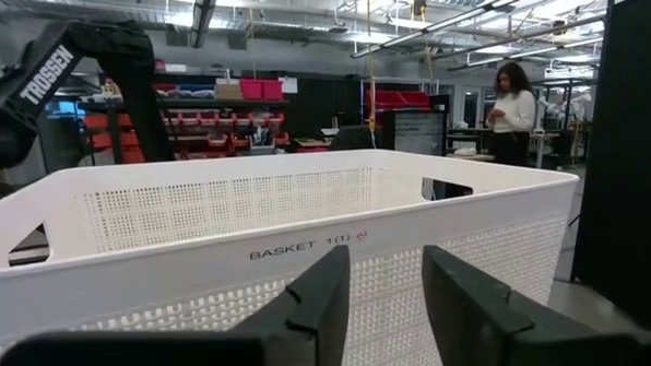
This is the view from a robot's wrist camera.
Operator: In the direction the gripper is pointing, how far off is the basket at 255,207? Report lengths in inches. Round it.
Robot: approximately 12 inches
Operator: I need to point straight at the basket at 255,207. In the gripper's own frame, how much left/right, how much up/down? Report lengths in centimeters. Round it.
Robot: 13 centimeters left and 10 centimeters down
